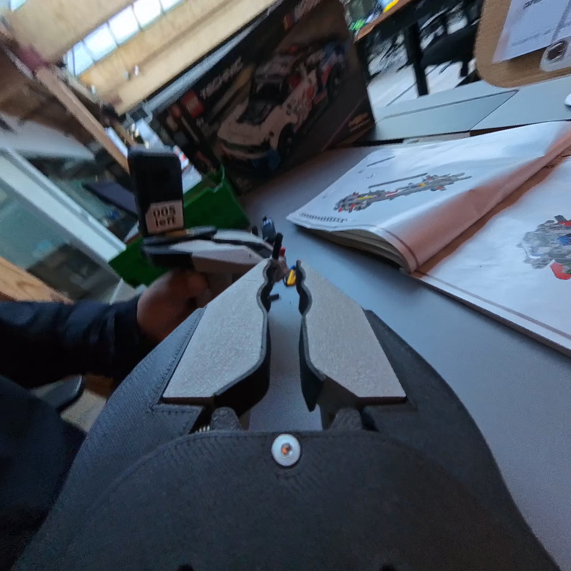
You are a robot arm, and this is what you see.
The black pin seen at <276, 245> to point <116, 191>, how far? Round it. 1.45 m.
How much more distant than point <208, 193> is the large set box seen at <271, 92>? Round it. 0.09 m.
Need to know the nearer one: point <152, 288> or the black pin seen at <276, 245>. The black pin seen at <276, 245>.
